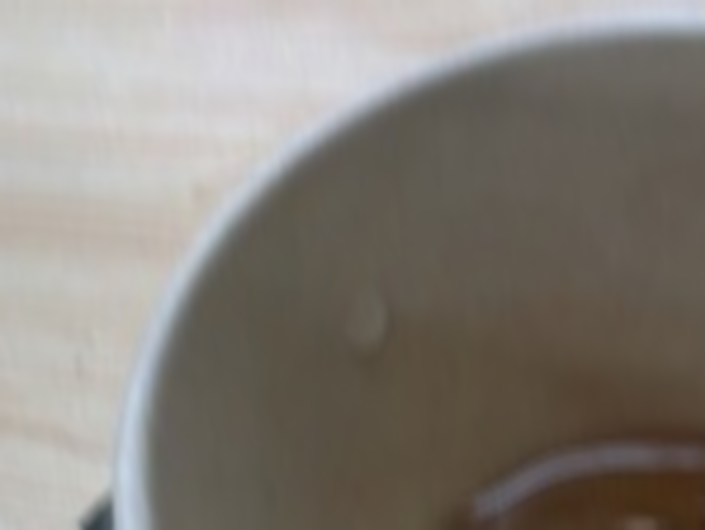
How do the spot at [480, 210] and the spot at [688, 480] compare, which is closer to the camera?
The spot at [480, 210]
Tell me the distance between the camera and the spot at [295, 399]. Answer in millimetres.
Around 89 mm
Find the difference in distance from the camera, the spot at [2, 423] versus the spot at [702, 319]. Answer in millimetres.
Around 74 mm
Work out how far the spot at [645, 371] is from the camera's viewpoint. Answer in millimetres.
Around 116 mm
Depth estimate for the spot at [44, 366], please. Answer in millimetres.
Around 191 mm
